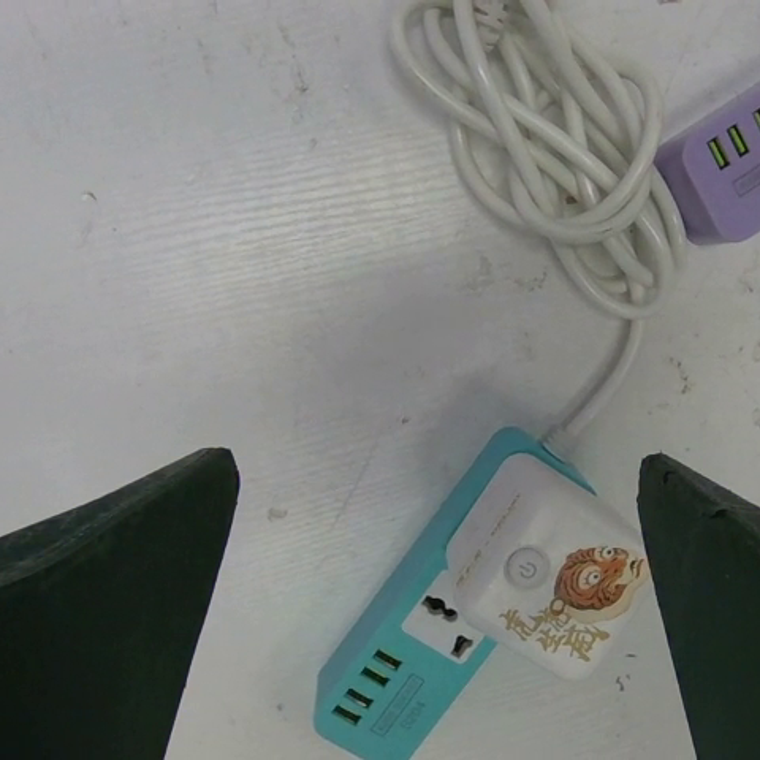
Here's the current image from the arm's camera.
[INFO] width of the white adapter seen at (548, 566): 2.7 inches.
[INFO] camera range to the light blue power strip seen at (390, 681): 11.7 inches.
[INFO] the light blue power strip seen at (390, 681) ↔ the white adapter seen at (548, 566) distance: 4.5 inches.
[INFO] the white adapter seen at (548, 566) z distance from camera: 9.1 inches.
